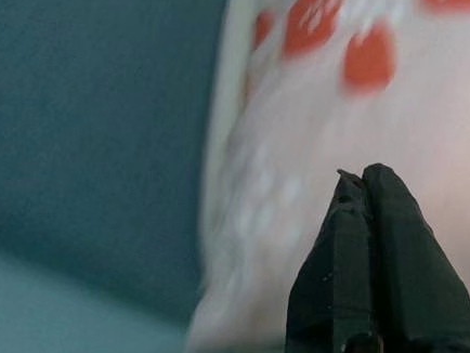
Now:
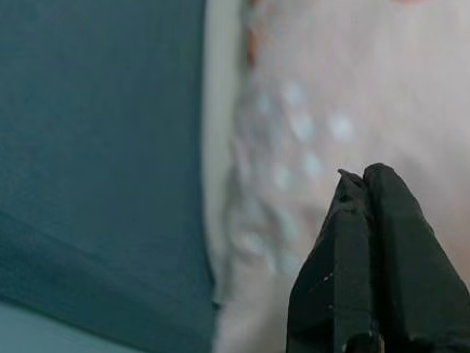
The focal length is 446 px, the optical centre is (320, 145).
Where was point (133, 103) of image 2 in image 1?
[148, 117]
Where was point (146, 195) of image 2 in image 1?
[152, 196]
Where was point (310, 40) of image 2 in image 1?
[283, 108]
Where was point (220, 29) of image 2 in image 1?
[234, 44]
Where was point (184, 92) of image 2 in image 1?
[195, 101]
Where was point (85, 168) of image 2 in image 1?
[101, 177]
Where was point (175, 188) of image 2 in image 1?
[178, 189]
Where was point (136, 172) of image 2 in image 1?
[145, 177]
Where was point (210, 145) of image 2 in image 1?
[212, 153]
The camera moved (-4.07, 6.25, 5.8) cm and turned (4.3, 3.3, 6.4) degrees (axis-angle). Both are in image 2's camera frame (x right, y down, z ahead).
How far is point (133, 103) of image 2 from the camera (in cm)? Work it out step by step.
Match in image 1: (148, 117)
Lens distortion: small
Corrected for the turn = (148, 117) rotated by (-4.3, -3.3, -6.4) degrees = (118, 171)
Shift in y = 171 − 103 = 68 px
Pixels from centre = 171 − 145 = 26 px
Depth = (focal length × move down − pixels from centre × move ahead) / shift = (446 × 6.25 − 26 × 5.8) / 68 = (2787.5 − 150.8) / 68 = 2636.7 / 68 = 38.8 cm
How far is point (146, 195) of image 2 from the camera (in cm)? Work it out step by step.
Match in image 1: (152, 196)
Lens distortion: small
Corrected for the turn = (152, 196) rotated by (-4.3, -3.3, -6.4) degrees = (129, 253)
Shift in y = 253 − 195 = 58 px
Pixels from centre = 253 − 145 = 108 px
Depth = (focal length × move down − pixels from centre × move ahead) / shift = (446 × 6.25 − 108 × 5.8) / 58 = (2787.5 − 626.4) / 58 = 2161.1 / 58 = 37.3 cm
